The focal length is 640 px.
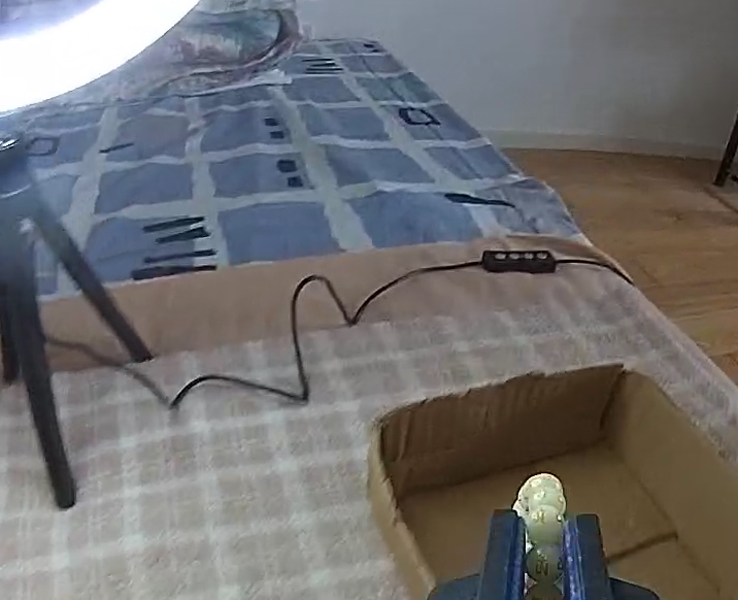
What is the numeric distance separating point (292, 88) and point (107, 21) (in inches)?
33.03

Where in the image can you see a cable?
(297,340)

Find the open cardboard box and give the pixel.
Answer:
(435,545)

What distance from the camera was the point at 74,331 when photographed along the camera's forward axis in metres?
0.456

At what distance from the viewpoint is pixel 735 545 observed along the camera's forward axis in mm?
273

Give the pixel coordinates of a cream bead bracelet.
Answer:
(543, 504)

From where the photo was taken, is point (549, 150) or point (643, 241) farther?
point (549, 150)

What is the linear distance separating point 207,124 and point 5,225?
24.35 inches

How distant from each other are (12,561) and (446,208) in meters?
0.544

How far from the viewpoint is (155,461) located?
1.179ft

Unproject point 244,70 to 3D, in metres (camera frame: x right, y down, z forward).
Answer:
(-0.228, -0.388, 1.028)

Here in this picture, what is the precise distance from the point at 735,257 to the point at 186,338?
135.7 cm

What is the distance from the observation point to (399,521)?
0.839 ft

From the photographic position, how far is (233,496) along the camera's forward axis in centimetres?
34.3

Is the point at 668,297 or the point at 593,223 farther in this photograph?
the point at 593,223

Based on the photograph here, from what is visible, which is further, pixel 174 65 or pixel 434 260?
pixel 174 65

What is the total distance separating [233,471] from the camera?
357 millimetres

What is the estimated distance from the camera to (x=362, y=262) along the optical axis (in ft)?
1.810

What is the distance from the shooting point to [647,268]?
1.266 meters

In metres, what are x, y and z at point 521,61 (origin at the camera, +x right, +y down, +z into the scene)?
(0.386, -0.666, 1.635)
